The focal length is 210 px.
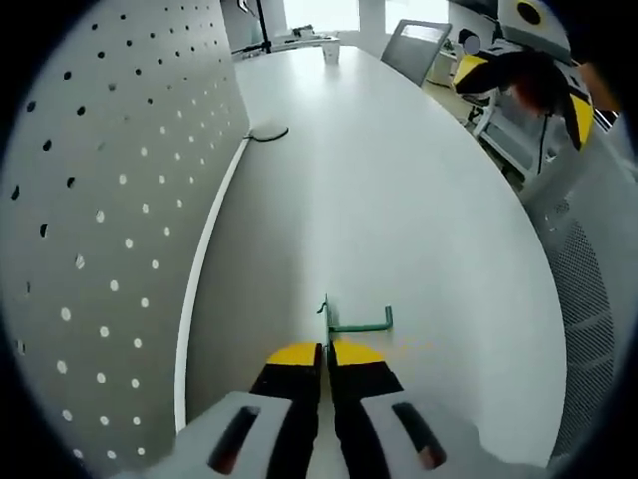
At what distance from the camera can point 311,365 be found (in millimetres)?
77

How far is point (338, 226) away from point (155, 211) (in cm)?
13.8

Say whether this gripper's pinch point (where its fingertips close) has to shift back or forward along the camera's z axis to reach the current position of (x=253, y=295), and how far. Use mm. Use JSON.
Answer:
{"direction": "forward", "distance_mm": 18}

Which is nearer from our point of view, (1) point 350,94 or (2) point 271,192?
(2) point 271,192

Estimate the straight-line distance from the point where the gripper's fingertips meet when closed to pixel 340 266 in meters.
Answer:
0.046

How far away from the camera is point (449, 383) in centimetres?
9.8

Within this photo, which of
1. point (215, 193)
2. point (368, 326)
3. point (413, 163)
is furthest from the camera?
point (413, 163)

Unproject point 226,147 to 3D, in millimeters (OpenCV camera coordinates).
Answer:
(-107, -108, 203)

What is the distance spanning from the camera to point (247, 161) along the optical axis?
9.05 inches

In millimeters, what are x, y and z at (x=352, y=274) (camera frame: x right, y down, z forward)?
(22, 22, 146)

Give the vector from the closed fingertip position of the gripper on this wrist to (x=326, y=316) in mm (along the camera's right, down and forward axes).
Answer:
(6, -5, 1)

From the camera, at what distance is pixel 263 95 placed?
377 millimetres

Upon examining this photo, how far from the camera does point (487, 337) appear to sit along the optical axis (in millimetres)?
108

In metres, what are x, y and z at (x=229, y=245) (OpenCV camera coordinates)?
(-0.078, 0.002, 0.167)

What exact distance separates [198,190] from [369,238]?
14.9cm

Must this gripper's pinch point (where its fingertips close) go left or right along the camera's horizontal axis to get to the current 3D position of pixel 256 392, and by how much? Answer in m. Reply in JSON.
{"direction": "left", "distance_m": 0.020}

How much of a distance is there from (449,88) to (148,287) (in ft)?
14.391

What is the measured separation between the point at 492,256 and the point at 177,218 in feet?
0.855

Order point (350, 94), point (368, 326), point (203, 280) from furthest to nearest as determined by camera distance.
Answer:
1. point (350, 94)
2. point (203, 280)
3. point (368, 326)

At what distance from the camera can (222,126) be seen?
187mm

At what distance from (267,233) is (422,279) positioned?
0.127 metres

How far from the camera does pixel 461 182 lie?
0.191 metres

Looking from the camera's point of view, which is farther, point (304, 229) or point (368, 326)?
point (304, 229)

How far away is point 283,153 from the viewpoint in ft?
0.757

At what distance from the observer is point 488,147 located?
2.891ft

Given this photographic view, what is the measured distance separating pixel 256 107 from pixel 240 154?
181 mm

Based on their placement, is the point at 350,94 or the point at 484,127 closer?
the point at 350,94
